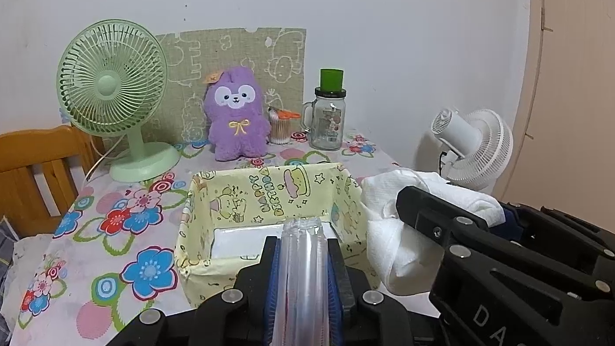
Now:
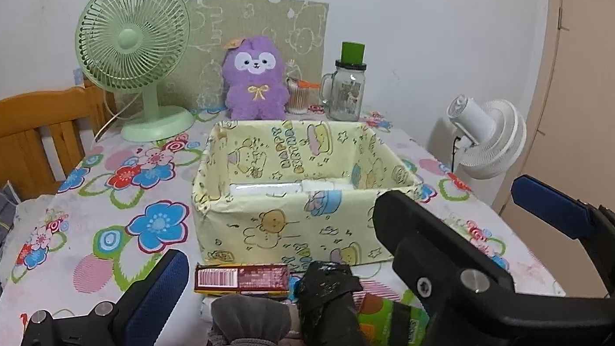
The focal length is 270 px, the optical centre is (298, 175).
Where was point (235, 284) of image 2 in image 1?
hidden
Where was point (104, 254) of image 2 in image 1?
[102, 301]
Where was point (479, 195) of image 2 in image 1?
hidden
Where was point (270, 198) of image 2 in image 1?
[244, 260]
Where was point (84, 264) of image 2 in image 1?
[85, 311]
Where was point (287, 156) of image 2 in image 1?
[266, 201]
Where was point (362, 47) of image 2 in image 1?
[341, 73]
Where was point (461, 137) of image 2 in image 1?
[447, 152]
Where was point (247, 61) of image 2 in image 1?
[226, 95]
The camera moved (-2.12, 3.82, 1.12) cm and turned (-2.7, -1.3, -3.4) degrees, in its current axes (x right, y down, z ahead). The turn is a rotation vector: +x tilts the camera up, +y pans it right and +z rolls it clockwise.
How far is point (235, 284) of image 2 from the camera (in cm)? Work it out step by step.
In image 1: hidden, so can't triangulate
Depth ~ 18.2 cm
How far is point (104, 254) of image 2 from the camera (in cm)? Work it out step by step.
In image 1: (102, 301)
Lens distortion: too large to triangulate
Depth ~ 23.7 cm
